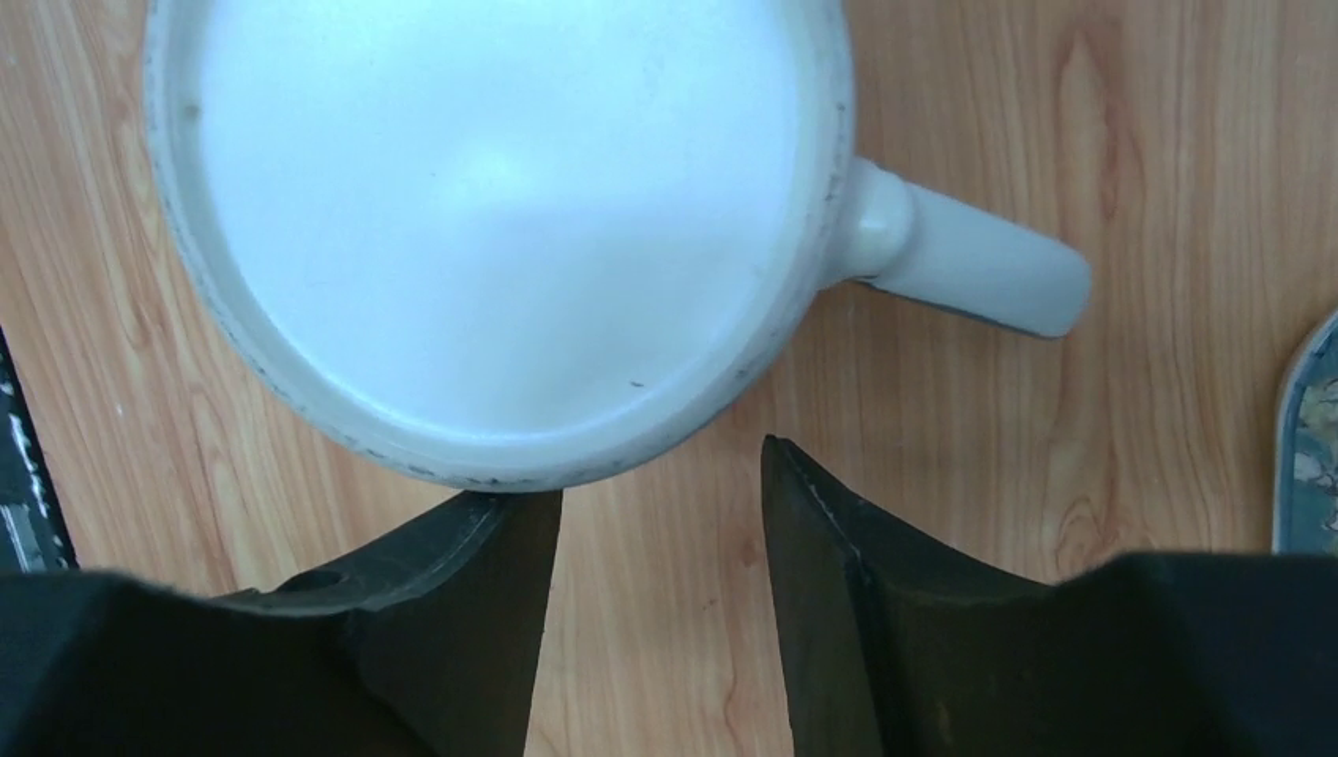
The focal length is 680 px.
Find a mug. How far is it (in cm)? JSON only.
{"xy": [489, 221], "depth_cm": 9.0}
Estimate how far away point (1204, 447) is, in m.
0.185
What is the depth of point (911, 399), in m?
0.195
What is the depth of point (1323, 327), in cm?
17.0
